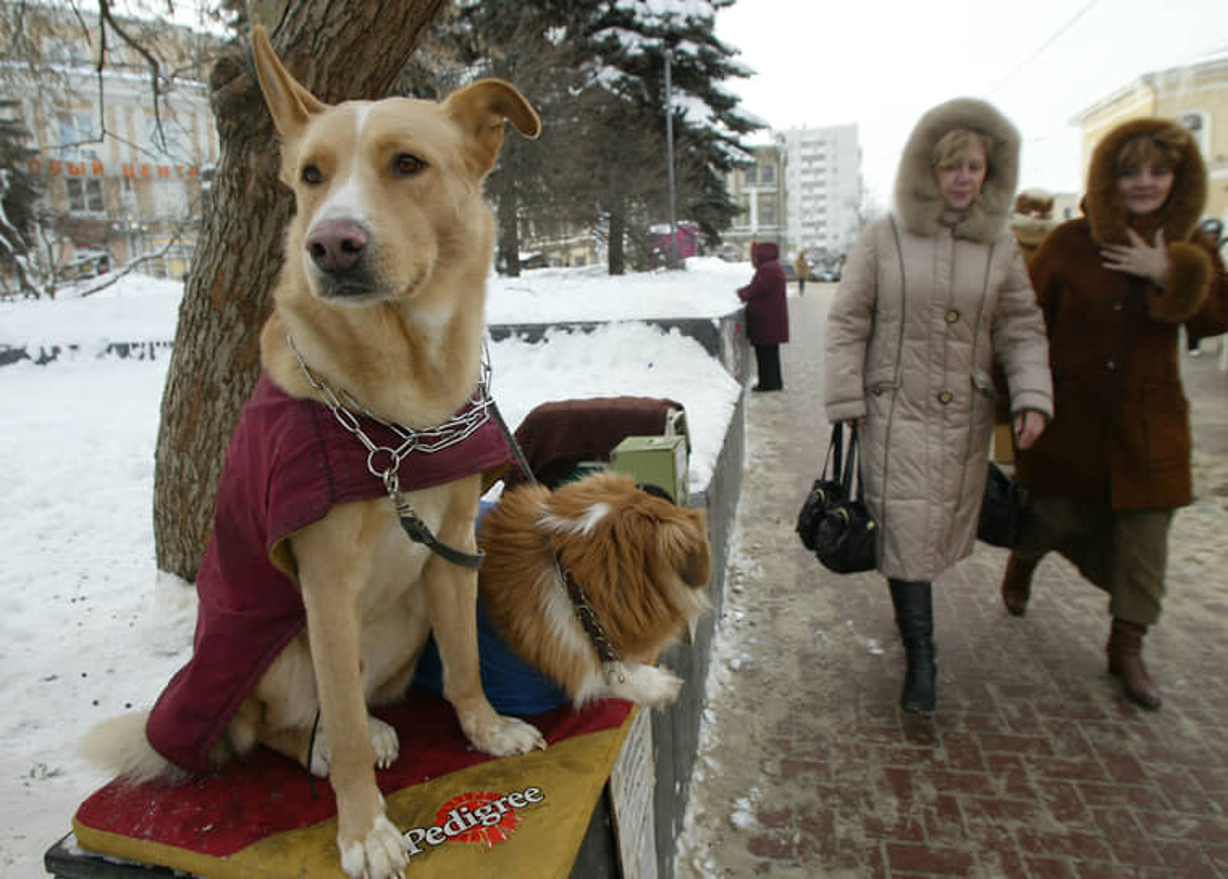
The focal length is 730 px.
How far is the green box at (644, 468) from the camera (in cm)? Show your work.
Endpoints: (608, 465), (688, 465)
Physical size: about 29.9 cm
Size in pixels = 688 - 608 = 80 px
Depth = focal length * physical size / size in pixels = 730 * 29.9 / 80 = 272.8 cm
